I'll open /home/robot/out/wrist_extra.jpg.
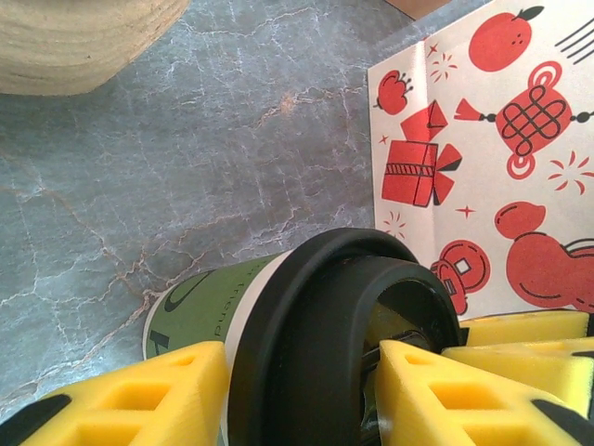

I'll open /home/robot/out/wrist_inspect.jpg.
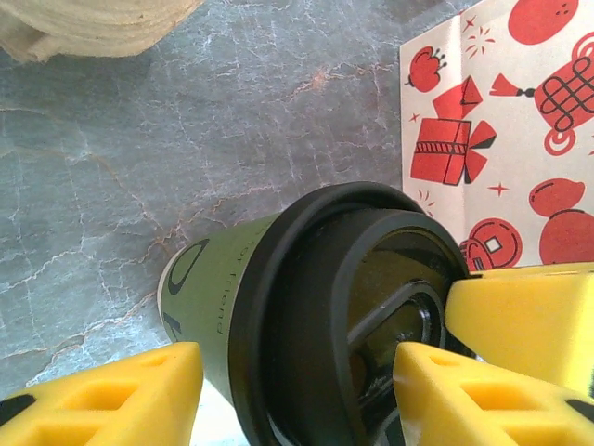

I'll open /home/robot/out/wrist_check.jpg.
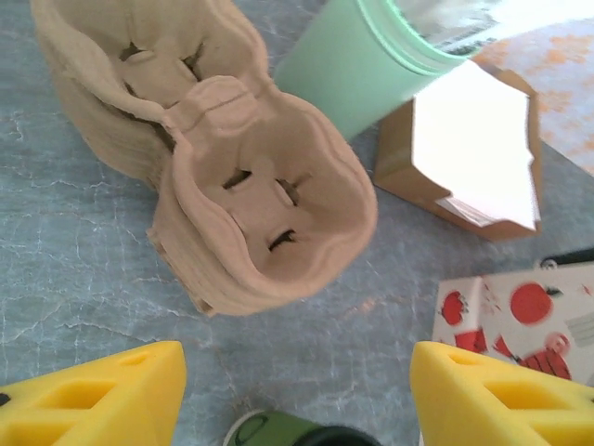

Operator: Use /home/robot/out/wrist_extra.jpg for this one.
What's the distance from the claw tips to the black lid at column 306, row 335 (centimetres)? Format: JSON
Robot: {"answer_cm": 1.7}
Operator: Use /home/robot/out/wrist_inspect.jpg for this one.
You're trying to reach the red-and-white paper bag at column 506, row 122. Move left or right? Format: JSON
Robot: {"answer": "right"}
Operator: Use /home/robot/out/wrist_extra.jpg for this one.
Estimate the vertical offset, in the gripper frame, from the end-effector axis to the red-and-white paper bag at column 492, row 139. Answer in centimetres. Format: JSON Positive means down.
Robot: {"down_cm": -2.1}
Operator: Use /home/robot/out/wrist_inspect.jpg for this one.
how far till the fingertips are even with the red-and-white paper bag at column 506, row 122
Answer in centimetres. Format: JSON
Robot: {"answer_cm": 16.7}
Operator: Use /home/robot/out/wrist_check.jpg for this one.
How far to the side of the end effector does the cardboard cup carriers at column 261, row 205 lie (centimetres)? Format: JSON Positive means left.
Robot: {"left_cm": 2.3}
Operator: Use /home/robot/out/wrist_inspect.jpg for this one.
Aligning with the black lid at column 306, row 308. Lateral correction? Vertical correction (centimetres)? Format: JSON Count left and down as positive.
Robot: {"left_cm": -0.2, "down_cm": -1.9}
